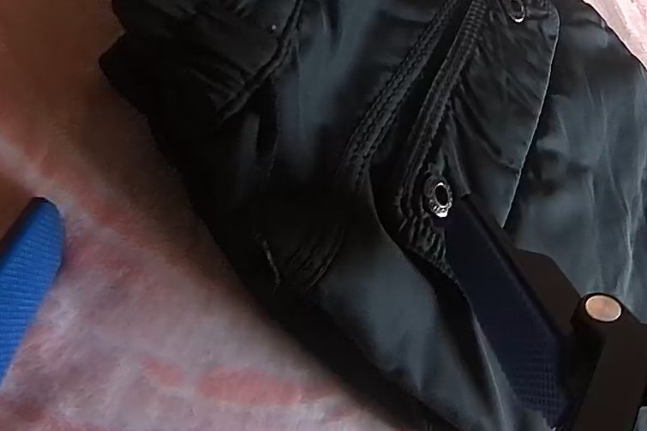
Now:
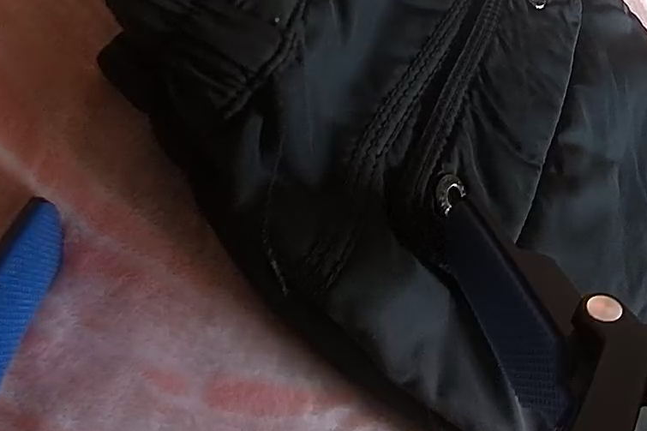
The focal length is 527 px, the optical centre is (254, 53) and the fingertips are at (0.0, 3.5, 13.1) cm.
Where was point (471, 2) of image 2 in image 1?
[453, 15]
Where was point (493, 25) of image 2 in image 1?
[474, 36]
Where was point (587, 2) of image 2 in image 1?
[565, 17]
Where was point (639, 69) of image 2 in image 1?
[615, 82]
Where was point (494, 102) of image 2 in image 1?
[475, 109]
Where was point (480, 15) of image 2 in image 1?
[461, 27]
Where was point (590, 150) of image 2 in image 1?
[566, 157]
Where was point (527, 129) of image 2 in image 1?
[506, 136]
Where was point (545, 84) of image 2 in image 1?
[523, 93]
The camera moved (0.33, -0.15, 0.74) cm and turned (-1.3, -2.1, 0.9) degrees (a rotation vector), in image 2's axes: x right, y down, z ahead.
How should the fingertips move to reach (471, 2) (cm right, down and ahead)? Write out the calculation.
Same point in image 1: (453, 15)
Lens distortion: too large to triangulate
Depth ≈ 14.8 cm
Right of the camera ≈ 6.5 cm
Down from the camera ≈ -1.5 cm
From the fingertips = (right, down, depth) - fingertips = (6.5, -1.5, 14.8) - (0.0, 3.5, 13.1) = (6.5, -5.0, 1.7) cm
Is that point where the fingertips would close? no
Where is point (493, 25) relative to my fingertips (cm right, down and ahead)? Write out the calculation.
Same point in image 1: (474, 36)
Lens distortion: too large to triangulate
Depth ≈ 14.7 cm
Right of the camera ≈ 7.2 cm
Down from the camera ≈ -0.8 cm
From the fingertips = (right, down, depth) - fingertips = (7.2, -0.8, 14.7) - (0.0, 3.5, 13.1) = (7.2, -4.3, 1.6) cm
Is that point where the fingertips would close? no
